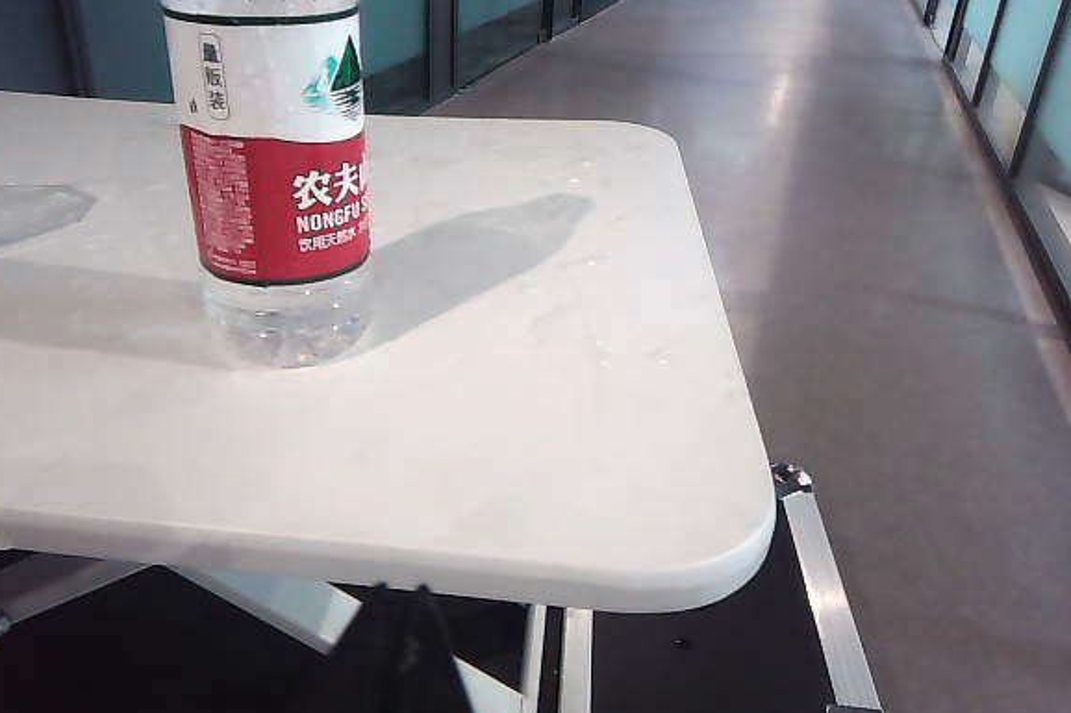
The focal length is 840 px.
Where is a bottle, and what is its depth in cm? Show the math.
Pixel: (269, 128)
Edges: (178, 111), (362, 100)
Size in the image = √((362 − 178)² + (111 − 100)²) = 184 px
Physical size ≈ 6.0 cm
Distance = focal length × physical size / size in the image = 840 × 6.0 / 184 = 27.4 cm
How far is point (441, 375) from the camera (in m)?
0.316
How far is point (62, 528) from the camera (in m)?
0.241
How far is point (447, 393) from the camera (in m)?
0.305
